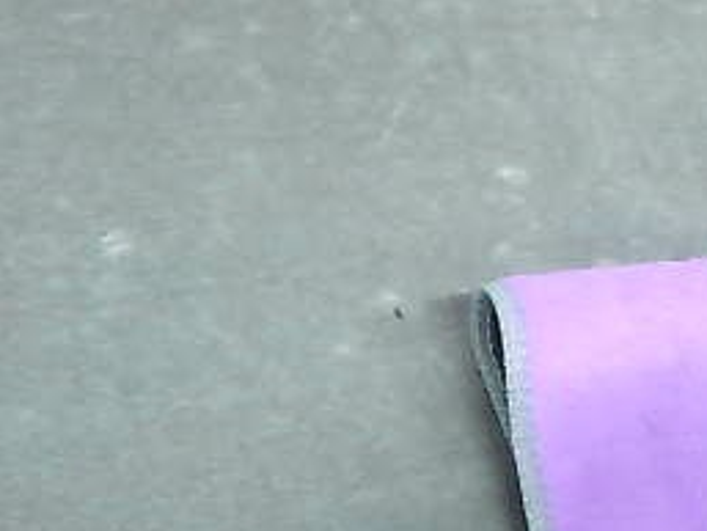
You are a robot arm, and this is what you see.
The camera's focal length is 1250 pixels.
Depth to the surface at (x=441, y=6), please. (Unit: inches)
17.6 inches.
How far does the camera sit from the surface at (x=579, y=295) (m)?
0.359 metres.
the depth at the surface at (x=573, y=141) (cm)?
42.1 centimetres.
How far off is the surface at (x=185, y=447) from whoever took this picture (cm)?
33.5 centimetres.
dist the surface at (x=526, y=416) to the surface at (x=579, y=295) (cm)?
4.3 centimetres.
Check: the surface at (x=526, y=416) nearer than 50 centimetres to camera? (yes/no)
Yes.
